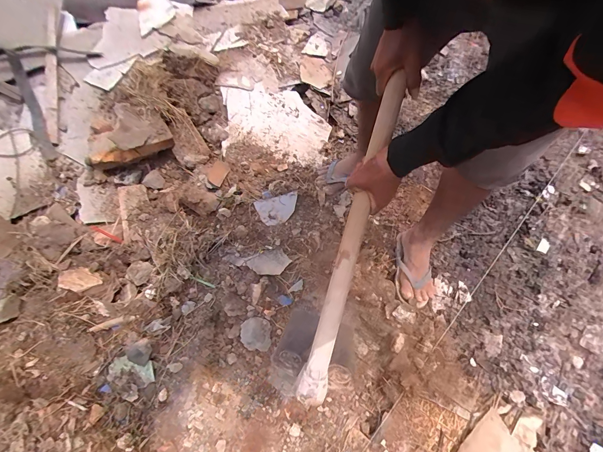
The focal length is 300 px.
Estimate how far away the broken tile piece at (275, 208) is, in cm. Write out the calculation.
Edges: (254, 206), (297, 195)
Real size ≈ 14.2 cm
Size in the image = √((297 − 254)² + (206 − 195)²) = 44 px
Distance from the camera = focal length × real size ÷ size in the image = 300 × 14.2 ÷ 44 = 96.8 cm
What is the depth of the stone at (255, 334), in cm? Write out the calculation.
Edges: (255, 316), (255, 350)
Real size ≈ 10.4 cm
Size in the image = 350 − 316 = 34 px
Distance from the camera = focal length × real size ÷ size in the image = 300 × 10.4 ÷ 34 = 91.8 cm
